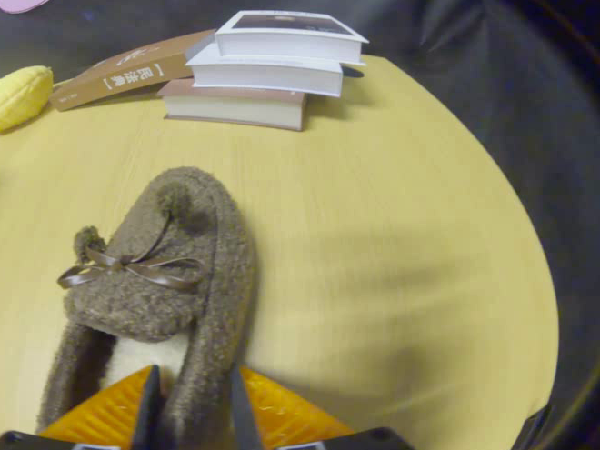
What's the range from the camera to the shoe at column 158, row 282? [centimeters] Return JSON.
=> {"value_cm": 13.0}
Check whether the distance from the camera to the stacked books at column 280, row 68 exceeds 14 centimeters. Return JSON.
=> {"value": true}
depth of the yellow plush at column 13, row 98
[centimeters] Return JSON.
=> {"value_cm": 28.3}
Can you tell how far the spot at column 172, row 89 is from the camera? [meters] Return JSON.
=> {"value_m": 0.308}
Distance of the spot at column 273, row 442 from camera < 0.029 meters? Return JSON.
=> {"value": false}
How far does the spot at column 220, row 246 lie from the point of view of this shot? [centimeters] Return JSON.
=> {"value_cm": 16.2}
